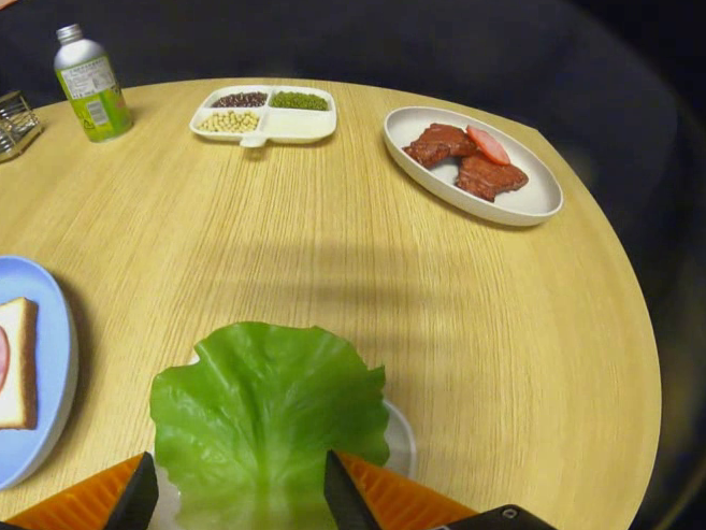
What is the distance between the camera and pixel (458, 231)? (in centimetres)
30.0
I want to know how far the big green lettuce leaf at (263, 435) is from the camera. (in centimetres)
11.8
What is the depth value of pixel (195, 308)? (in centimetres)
21.4
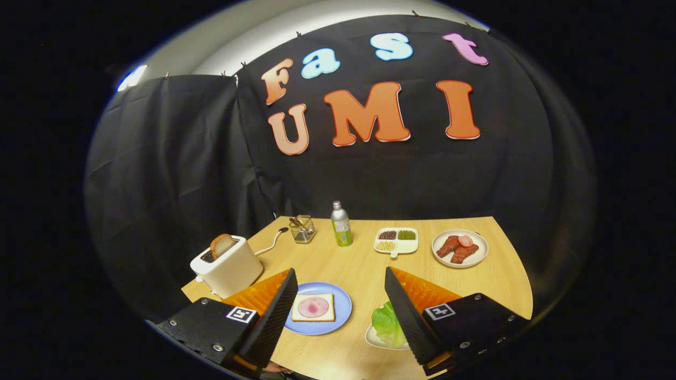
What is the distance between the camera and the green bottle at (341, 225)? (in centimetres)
61.6
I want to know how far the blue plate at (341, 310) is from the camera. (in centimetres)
33.7
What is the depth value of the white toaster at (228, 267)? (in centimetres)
39.6
